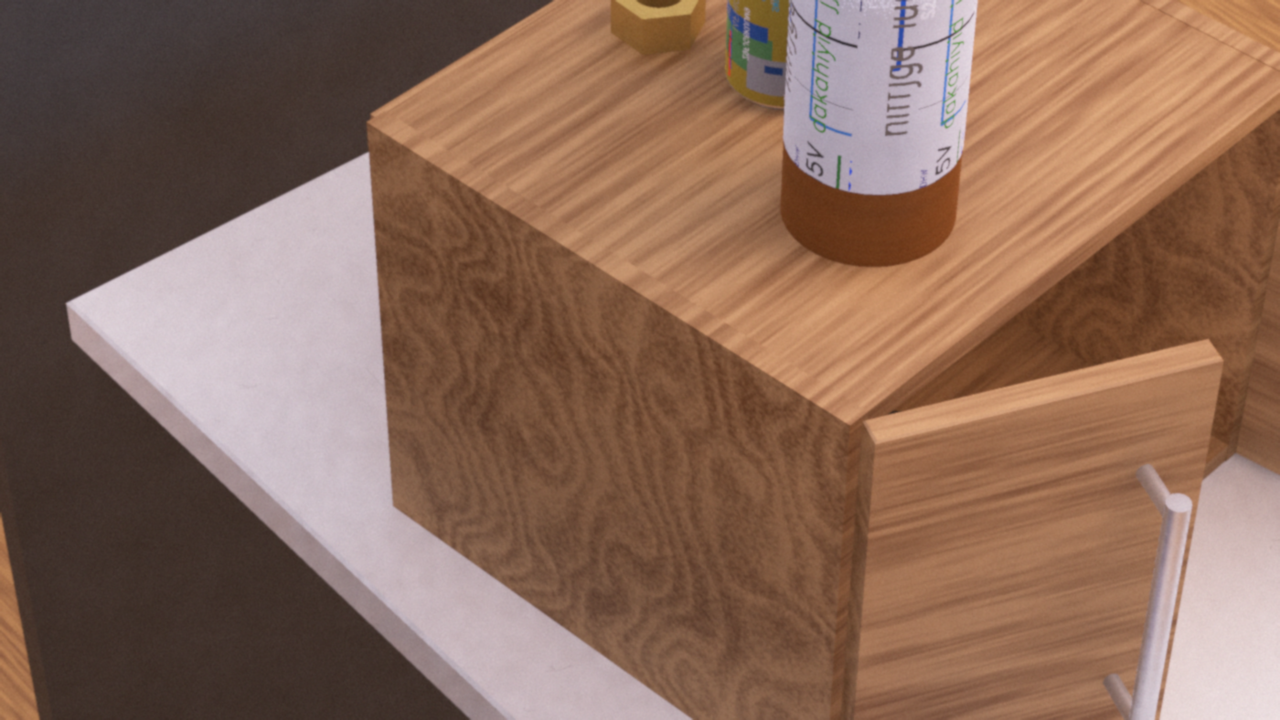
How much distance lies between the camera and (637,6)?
1433 mm

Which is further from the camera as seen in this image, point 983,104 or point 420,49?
point 420,49

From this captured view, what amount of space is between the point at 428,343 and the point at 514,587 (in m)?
0.137

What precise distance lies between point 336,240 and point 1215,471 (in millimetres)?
487

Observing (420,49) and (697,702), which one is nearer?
(697,702)

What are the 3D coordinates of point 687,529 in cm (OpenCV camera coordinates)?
(2.1, 7.4, 138.6)

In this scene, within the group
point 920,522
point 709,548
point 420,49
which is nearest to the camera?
point 920,522

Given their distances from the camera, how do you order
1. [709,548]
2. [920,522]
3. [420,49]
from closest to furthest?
[920,522] → [709,548] → [420,49]

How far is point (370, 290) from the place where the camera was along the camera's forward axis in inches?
66.37

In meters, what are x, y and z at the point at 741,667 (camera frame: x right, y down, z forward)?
(0.046, 0.138, 1.412)

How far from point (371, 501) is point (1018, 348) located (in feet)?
1.133

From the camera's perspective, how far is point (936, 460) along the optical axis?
4.179 ft

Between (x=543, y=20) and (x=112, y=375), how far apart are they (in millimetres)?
358

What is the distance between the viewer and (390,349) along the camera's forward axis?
1.489 meters

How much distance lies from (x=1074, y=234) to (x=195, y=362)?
51.4cm

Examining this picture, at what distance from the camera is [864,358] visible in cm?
129.1

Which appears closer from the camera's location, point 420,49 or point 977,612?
point 977,612

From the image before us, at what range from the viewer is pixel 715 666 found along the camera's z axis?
1428mm

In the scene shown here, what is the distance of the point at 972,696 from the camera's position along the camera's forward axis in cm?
138.6

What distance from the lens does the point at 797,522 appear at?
4.337 ft

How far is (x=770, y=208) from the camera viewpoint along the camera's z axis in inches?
53.55

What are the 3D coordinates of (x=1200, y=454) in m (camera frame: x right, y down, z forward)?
(0.236, 0.040, 1.327)

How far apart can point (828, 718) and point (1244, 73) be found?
34.9 cm
